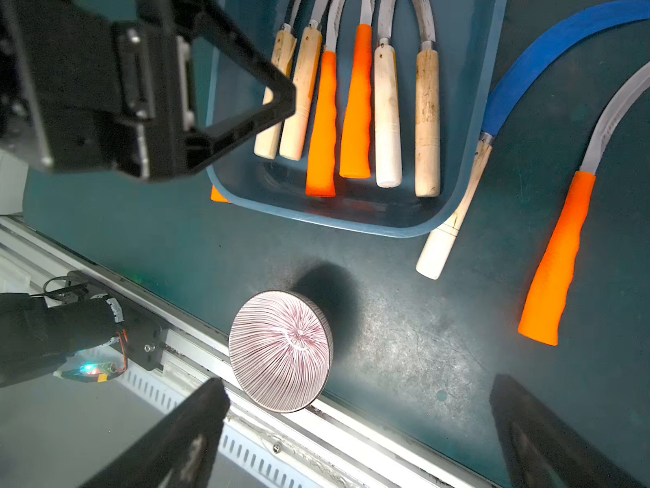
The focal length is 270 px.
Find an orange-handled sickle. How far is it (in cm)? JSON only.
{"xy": [356, 136], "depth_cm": 28.2}
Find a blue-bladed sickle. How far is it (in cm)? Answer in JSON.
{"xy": [581, 22], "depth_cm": 24.1}
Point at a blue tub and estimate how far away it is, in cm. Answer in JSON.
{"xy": [264, 185], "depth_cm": 31.0}
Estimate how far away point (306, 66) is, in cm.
29.4
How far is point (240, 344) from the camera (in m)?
0.290
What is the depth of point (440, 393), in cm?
28.5
